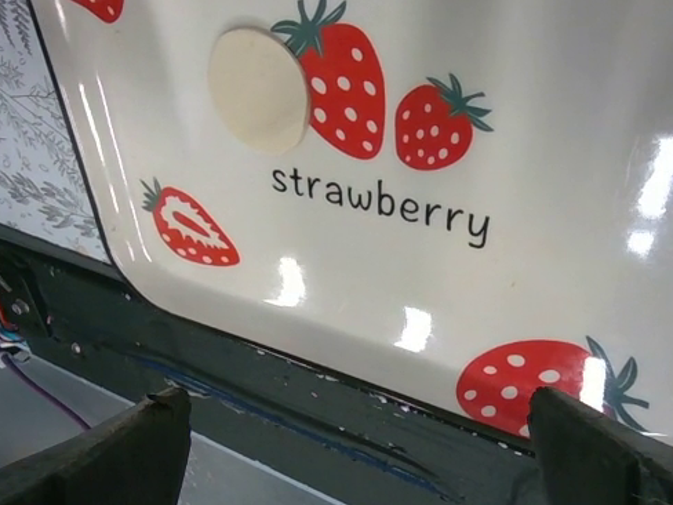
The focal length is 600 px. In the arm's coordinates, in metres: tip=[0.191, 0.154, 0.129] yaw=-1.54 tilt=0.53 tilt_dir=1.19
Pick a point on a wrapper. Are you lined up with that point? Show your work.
Wrapper: pixel (258, 90)
Going straight down, the gripper lands at: (511, 196)
Gap right in the image ≈ -0.116 m
Gap up in the image ≈ 0.026 m
Image right, in the arm's axes = (cos(yaw), sin(yaw)) = (cos(-1.54), sin(-1.54)) = (0.031, -1.000)
Image up, in the arm's axes = (-sin(yaw), cos(yaw)) = (1.000, 0.031)
Move = gap right × image right + gap up × image up = -0.116 × (0.031, -1.000) + 0.026 × (1.000, 0.031) = (0.022, 0.117) m
Target = tip + move = (0.191, 0.154) + (0.022, 0.117) = (0.213, 0.271) m
Length of the move = √(0.022² + 0.117²) = 0.119 m
Lined up (within 0.02 m)? 0.119 ≥ 0.02, so no
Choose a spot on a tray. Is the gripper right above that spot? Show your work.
Tray: pixel (600, 108)
Going straight down, the gripper lands at: (511, 196)
Gap right in the image ≈ 0.025 m
Gap up in the image ≈ 0.038 m
Image right, in the arm's axes = (cos(yaw), sin(yaw)) = (cos(-1.54), sin(-1.54)) = (0.031, -1.000)
Image up, in the arm's axes = (-sin(yaw), cos(yaw)) = (1.000, 0.031)
Move = gap right × image right + gap up × image up = 0.025 × (0.031, -1.000) + 0.038 × (1.000, 0.031) = (0.039, -0.024) m
Target = tip + move = (0.191, 0.154) + (0.039, -0.024) = (0.230, 0.130) m
Length of the move = √(0.039² + (-0.024)²) = 0.046 m
Lined up (within 0.02 m)? 0.046 ≥ 0.02, so no
